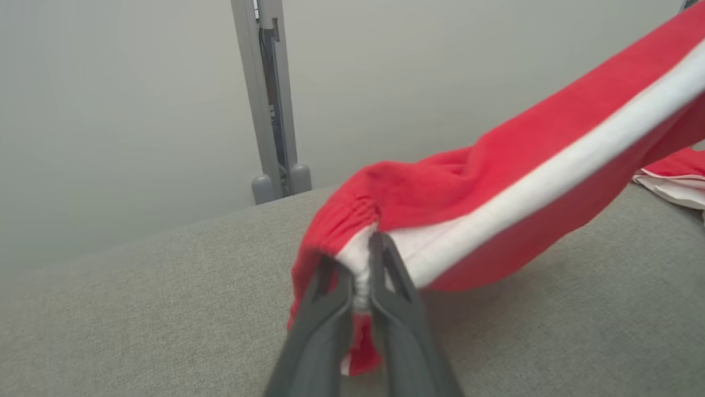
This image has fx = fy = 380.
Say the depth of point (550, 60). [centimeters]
The camera is 83.2 cm from point (550, 60).
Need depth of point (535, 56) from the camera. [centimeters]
Depth: 81.0 cm.
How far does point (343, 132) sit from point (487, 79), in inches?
Straight line: 12.9 in.
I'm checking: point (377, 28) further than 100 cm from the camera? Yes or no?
no
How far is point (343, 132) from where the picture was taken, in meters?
I'd say 0.745 m.
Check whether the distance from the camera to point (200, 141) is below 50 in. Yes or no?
yes
